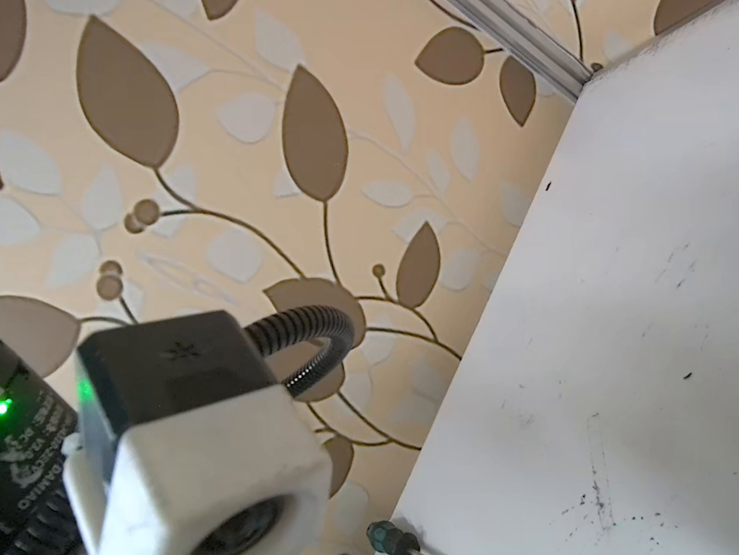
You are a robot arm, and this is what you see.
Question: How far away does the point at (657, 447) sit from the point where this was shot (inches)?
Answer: 11.9

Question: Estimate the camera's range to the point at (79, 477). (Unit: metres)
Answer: 0.109

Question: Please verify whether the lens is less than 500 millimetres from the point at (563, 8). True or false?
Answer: false

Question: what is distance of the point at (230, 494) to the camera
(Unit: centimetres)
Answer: 8.5

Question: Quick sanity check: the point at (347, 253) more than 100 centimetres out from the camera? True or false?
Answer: false

